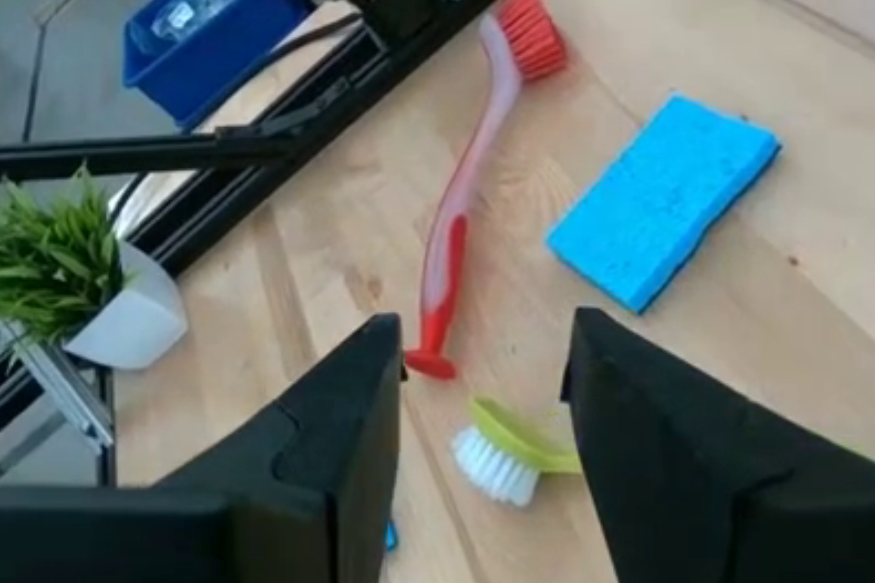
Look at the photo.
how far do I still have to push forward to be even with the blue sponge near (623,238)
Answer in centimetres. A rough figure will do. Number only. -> 22
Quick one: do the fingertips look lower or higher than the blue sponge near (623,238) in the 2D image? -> Lower
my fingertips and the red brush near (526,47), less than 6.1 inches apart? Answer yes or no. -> No
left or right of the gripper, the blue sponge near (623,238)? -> right
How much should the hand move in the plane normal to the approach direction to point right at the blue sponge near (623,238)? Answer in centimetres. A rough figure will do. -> right 9, then down 7
